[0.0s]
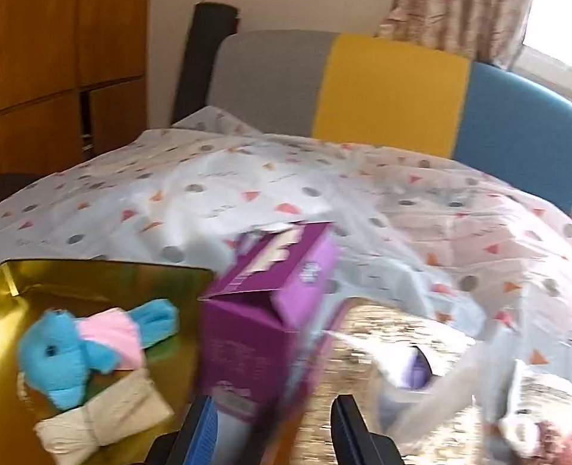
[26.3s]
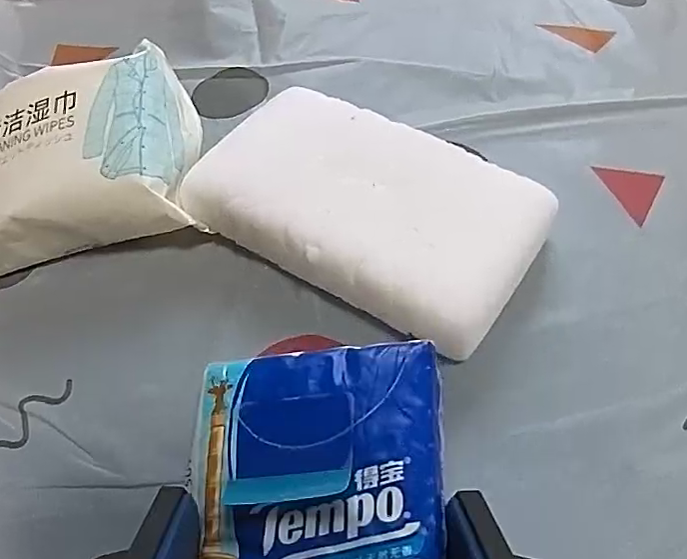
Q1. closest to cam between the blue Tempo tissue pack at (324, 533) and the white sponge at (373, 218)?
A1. The blue Tempo tissue pack.

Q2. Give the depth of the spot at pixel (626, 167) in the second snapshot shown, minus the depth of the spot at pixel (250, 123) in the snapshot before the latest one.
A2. -87.5 cm.

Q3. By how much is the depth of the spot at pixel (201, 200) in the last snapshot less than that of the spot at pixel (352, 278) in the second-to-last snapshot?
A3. 27.6 cm.

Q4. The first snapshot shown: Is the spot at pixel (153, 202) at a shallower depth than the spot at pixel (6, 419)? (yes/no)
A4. No.

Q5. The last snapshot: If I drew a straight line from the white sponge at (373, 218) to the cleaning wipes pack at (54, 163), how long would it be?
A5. Approximately 9.8 cm.

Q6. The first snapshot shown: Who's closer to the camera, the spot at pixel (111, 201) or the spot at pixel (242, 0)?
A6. The spot at pixel (111, 201).

